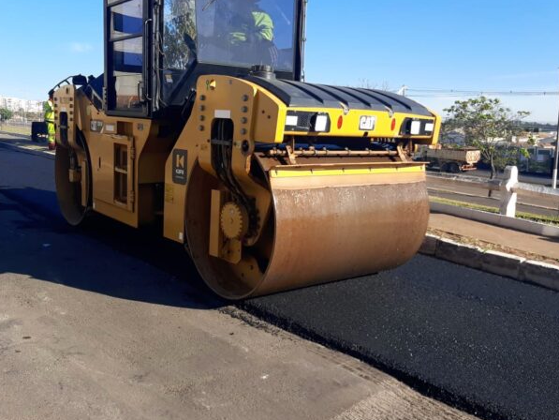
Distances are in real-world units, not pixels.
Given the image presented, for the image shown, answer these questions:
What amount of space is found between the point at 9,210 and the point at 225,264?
15.2 ft

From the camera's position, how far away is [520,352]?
372 cm

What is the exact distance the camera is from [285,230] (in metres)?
3.77

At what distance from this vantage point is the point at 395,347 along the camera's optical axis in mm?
3705

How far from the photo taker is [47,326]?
12.9 ft

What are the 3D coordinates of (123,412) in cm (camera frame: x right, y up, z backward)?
(-78, -101, -292)

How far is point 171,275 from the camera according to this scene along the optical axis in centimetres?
517

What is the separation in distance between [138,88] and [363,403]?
11.3ft

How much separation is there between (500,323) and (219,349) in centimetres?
203

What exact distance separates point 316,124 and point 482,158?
40.5 meters

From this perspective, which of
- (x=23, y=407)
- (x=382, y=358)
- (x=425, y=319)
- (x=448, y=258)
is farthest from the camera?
(x=448, y=258)

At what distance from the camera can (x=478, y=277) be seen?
210 inches

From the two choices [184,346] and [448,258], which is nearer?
[184,346]

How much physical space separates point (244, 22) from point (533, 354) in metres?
3.59

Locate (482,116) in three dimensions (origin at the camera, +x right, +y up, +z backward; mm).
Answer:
(11851, 5439, -33664)

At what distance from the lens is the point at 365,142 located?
15.9 feet

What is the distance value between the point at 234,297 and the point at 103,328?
93cm

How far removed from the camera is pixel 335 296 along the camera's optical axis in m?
4.55

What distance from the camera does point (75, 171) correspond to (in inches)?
268

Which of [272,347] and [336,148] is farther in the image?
[336,148]

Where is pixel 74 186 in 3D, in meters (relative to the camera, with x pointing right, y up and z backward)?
(-2.51, 0.29, -7.08)

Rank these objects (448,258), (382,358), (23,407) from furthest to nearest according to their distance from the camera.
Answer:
1. (448,258)
2. (382,358)
3. (23,407)

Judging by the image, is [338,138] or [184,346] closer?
[184,346]
